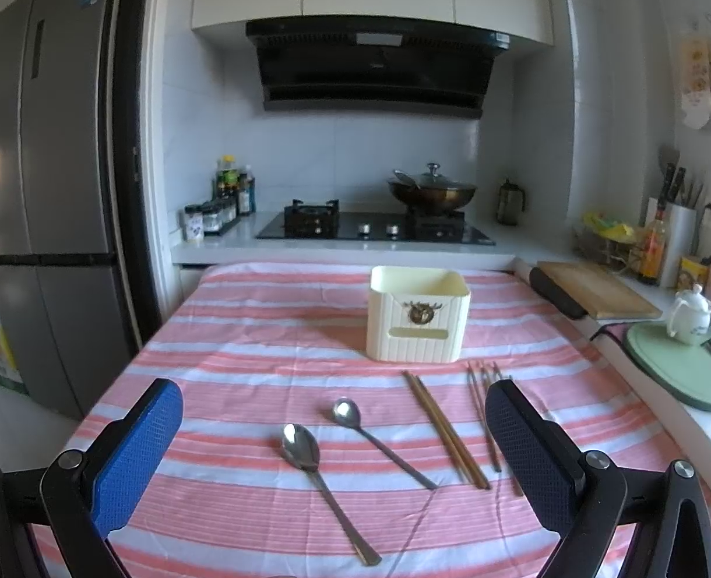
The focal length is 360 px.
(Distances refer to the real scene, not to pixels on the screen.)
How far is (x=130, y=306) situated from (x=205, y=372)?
2.105 ft

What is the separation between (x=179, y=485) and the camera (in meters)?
0.324

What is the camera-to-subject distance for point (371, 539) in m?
0.291

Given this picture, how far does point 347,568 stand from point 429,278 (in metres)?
0.509

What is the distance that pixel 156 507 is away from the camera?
289mm

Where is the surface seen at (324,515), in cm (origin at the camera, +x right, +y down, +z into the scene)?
(-2.8, 23.3, 31.6)

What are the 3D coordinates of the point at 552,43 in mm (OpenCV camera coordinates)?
(720, -858, 914)

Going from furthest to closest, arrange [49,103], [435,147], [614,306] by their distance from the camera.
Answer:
[435,147] → [49,103] → [614,306]

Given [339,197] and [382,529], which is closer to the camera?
[382,529]

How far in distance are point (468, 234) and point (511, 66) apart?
2.828 feet

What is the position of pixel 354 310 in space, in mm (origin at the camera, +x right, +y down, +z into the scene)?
(-2, 46, 762)

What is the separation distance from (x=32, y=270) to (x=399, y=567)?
1.432 meters

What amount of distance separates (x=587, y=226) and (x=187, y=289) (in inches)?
50.88

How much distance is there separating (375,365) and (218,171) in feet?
3.692

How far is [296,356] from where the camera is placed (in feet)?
1.944

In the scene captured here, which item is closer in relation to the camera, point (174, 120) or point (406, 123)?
point (174, 120)

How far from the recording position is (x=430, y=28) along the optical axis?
3.045 feet

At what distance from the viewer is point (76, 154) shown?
0.788m

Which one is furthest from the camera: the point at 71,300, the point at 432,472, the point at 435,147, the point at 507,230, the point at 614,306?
the point at 435,147

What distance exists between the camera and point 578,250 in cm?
105.0

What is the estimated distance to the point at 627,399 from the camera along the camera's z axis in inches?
17.70

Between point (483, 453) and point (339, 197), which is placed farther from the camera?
point (339, 197)

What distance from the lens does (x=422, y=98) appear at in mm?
1257
